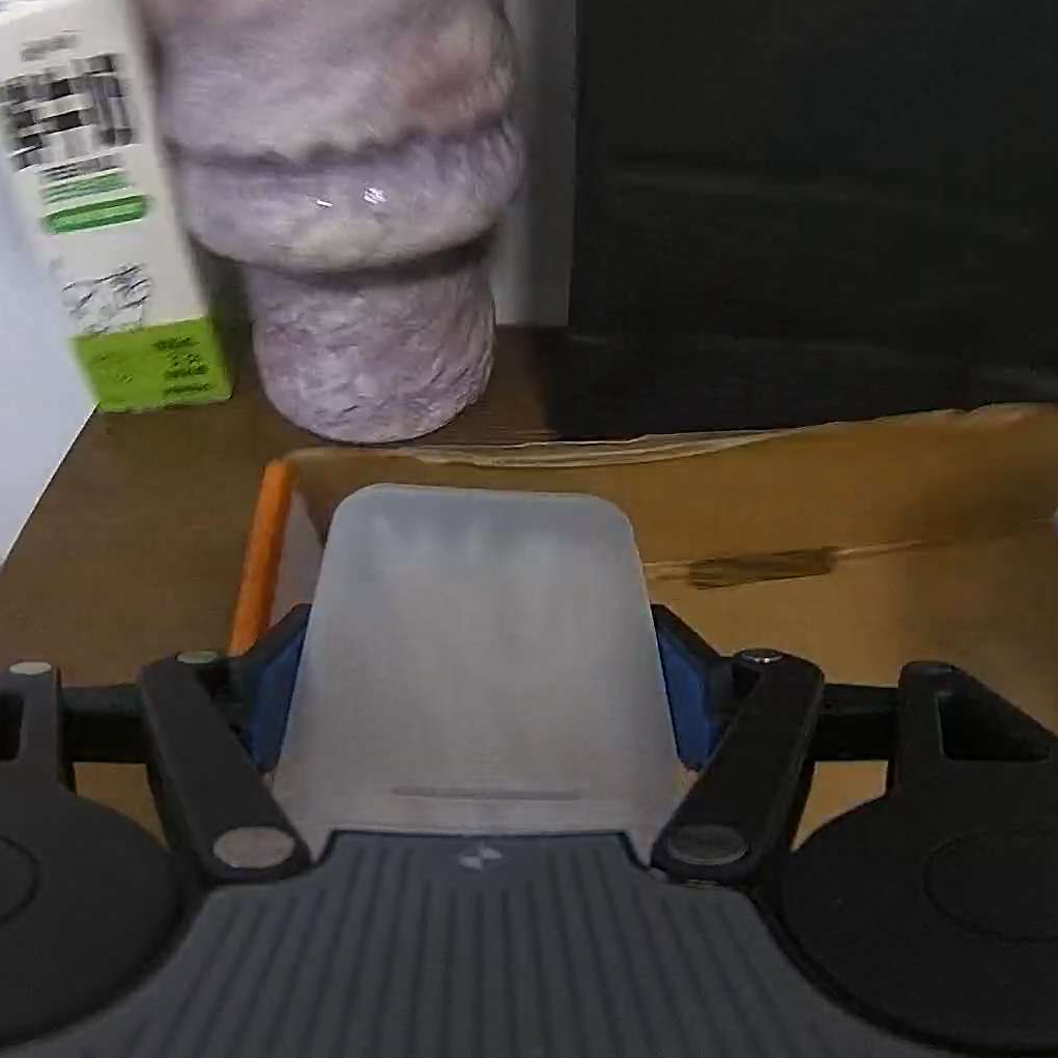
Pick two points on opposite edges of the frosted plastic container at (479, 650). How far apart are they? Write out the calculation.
Actual size ≈ 5.6 cm
Edge pixels: (301, 668), (660, 668)
Size in pixels = 660 - 301 = 359 px
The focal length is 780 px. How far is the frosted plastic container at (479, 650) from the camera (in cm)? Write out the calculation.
Depth = focal length * actual size / size in pixels = 780 * 5.6 / 359 = 12.2 cm
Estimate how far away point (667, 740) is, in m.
0.107
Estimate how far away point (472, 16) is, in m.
0.217
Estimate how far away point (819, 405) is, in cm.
28.4
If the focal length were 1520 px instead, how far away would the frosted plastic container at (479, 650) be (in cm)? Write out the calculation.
Depth = focal length * actual size / size in pixels = 1520 * 5.6 / 359 = 23.7 cm
